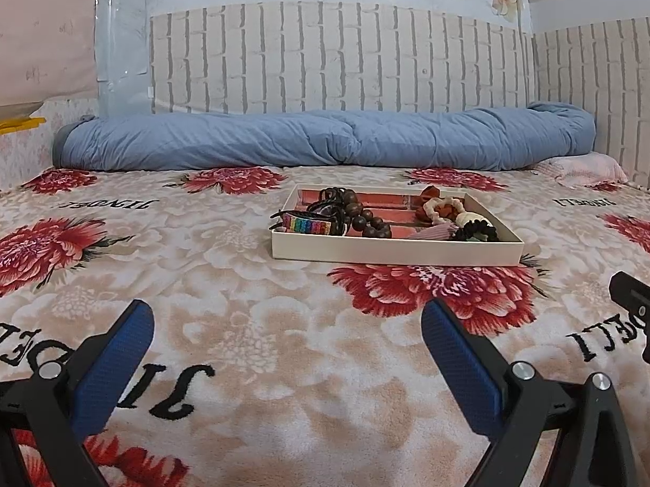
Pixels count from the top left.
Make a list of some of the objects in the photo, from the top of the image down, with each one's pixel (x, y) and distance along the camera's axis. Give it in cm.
blue rolled quilt: [497, 139], 87.4 cm
beige scrunchie: [430, 207], 46.8 cm
brown bead bracelet: [363, 220], 42.0 cm
colorful hair tie: [300, 222], 38.8 cm
black scrunchie: [481, 231], 37.6 cm
white tray: [508, 251], 34.4 cm

